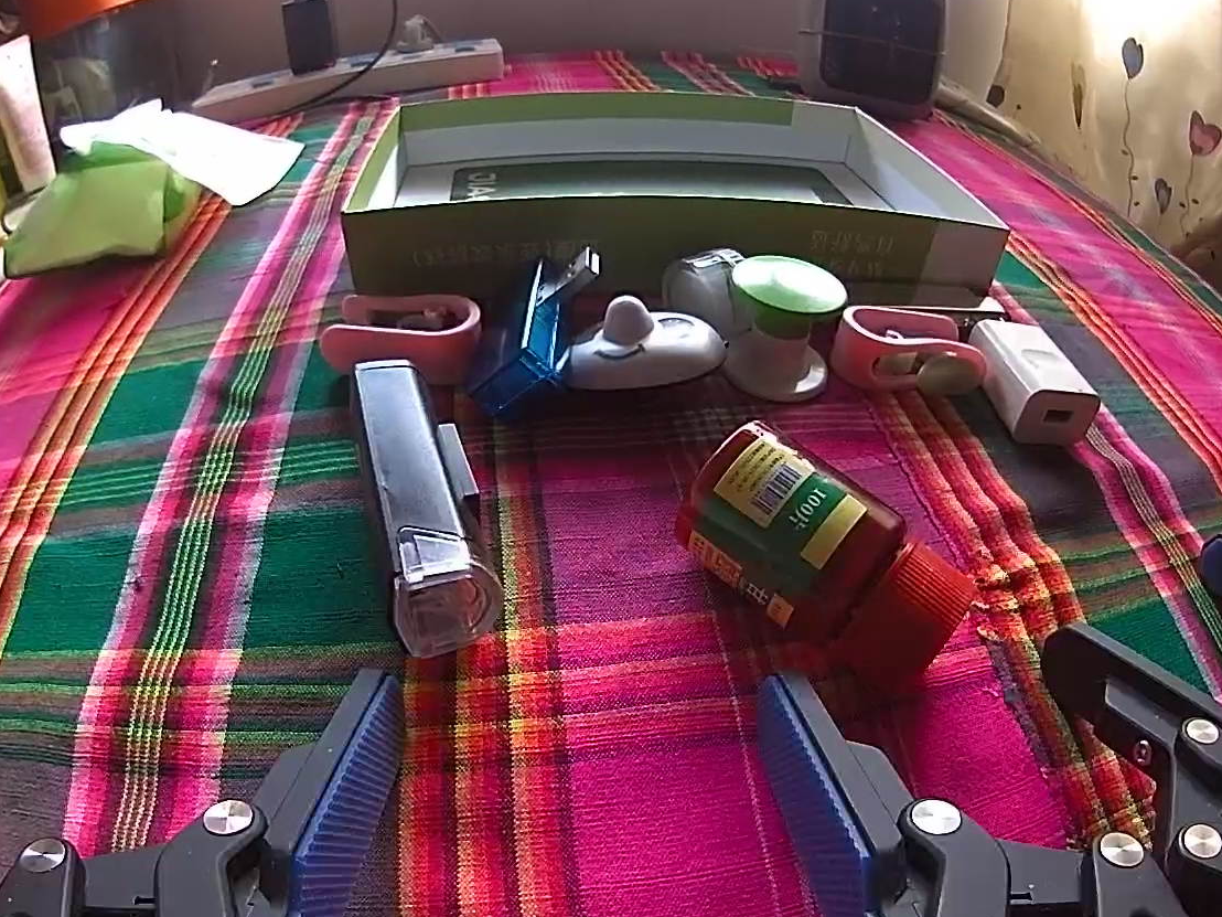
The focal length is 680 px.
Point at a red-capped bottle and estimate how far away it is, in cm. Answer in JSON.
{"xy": [773, 521], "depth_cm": 12.0}
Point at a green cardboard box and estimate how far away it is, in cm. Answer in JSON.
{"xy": [650, 178], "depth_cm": 29.5}
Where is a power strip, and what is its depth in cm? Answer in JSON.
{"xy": [454, 63], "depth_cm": 44.5}
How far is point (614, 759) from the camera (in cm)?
11.8
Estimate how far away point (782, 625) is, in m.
0.12
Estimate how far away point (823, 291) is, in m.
0.17
